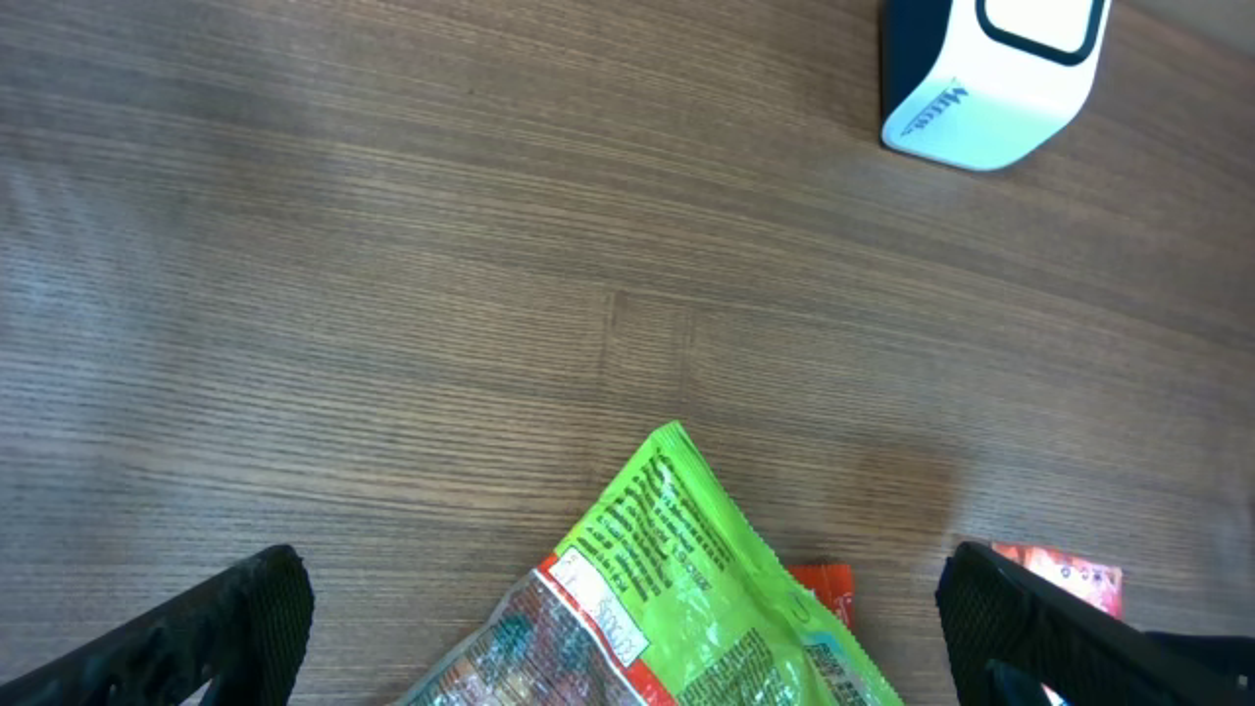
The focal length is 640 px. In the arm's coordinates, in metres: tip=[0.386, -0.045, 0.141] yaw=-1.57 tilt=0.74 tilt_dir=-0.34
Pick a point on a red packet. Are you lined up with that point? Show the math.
Red packet: at (826, 577)
Where the gripper would land if it went straight down: (503, 535)
Gap right in the picture ~ 0.137 m
Gap up in the picture ~ -0.018 m
Picture right, in the arm's axes = (cos(yaw), sin(yaw)) = (cos(-1.57), sin(-1.57)) = (0.001, -1.000)
Picture up, in the arm's axes = (-sin(yaw), cos(yaw)) = (1.000, 0.001)
Move = gap right * picture right + gap up * picture up = 0.137 * (0.001, -1.000) + (-0.018) * (1.000, 0.001) = (-0.018, -0.137) m
Goal = tip + move = (0.386, -0.045) + (-0.018, -0.137) = (0.368, -0.182) m
Length of the move = sqrt((-0.018)**2 + (-0.137)**2) = 0.138 m
Lined up (within 0.02 m)? 0.138 >= 0.02, so no
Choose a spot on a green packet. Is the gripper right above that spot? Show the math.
Green packet: at (659, 616)
Where the gripper would land if it went straight down: (503, 535)
Gap right in the picture ~ 0.054 m
Gap up in the picture ~ -0.027 m
Picture right, in the arm's axes = (cos(yaw), sin(yaw)) = (cos(-1.57), sin(-1.57)) = (0.001, -1.000)
Picture up, in the arm's axes = (-sin(yaw), cos(yaw)) = (1.000, 0.001)
Move = gap right * picture right + gap up * picture up = 0.054 * (0.001, -1.000) + (-0.027) * (1.000, 0.001) = (-0.027, -0.054) m
Goal = tip + move = (0.386, -0.045) + (-0.027, -0.054) = (0.359, -0.099) m
Length of the move = sqrt((-0.027)**2 + (-0.054)**2) = 0.060 m
Lined up (within 0.02 m)? 0.060 >= 0.02, so no
